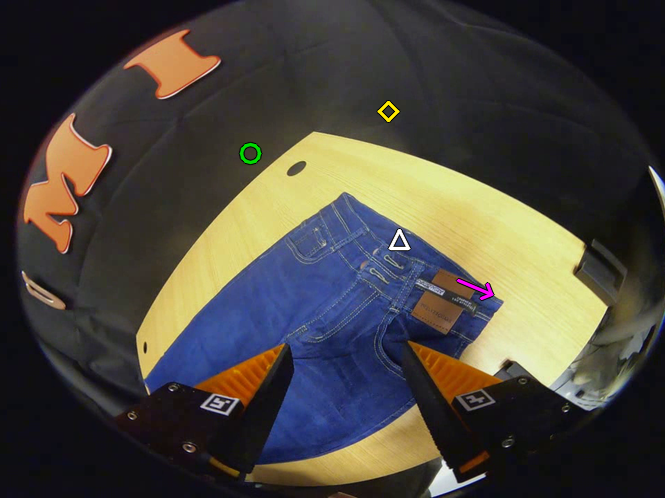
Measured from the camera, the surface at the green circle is 50.4 centimeters away.
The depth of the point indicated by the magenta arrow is 18.0 centimeters.
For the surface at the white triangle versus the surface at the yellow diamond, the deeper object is the surface at the yellow diamond.
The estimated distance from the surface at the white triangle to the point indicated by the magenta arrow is 13.5 centimeters.
